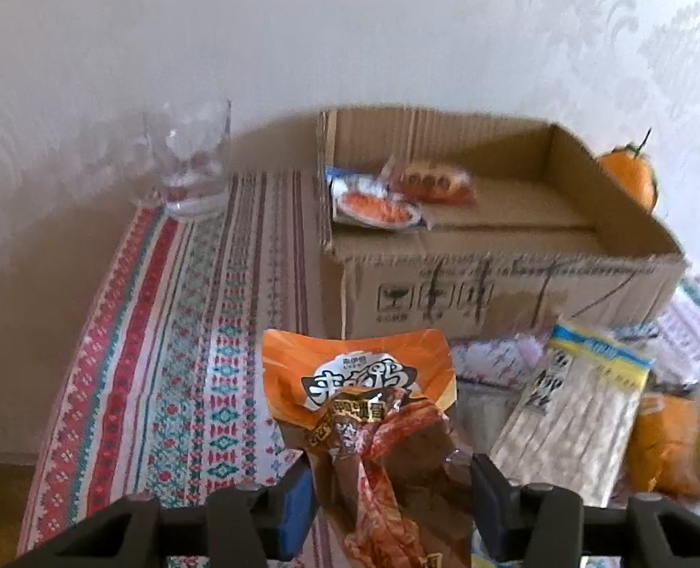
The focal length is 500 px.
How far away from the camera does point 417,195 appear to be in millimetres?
434

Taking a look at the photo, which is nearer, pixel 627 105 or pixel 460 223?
pixel 460 223

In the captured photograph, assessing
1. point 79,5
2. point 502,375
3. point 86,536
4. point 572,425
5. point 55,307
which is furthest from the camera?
point 55,307

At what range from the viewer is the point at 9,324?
1.832 ft

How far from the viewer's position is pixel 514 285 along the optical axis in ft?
0.937

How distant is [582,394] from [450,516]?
0.158 meters

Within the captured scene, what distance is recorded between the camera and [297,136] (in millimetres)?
482

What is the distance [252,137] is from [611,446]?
0.417 m

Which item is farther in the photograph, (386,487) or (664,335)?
(664,335)

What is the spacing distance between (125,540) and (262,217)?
0.384 metres

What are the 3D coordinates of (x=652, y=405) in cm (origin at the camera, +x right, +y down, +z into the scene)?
(17.3, 6.6, 23.7)

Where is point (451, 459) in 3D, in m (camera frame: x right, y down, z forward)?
(0.028, 0.048, 0.128)

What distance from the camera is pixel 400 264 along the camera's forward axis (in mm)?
269

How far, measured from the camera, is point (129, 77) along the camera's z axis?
1.373ft

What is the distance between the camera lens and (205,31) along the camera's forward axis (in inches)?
15.96

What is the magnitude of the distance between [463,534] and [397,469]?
0.026 metres

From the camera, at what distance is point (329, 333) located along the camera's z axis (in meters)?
0.306

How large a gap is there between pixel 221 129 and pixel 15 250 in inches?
12.58

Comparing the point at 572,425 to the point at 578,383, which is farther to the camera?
the point at 578,383

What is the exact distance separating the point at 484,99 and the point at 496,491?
0.453 metres

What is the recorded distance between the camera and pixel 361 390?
6.13 inches

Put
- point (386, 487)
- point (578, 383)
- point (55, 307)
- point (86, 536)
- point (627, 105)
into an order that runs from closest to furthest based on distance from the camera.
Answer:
point (86, 536), point (386, 487), point (578, 383), point (627, 105), point (55, 307)

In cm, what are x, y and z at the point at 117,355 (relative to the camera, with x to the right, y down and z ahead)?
(-15.5, 4.3, 29.9)
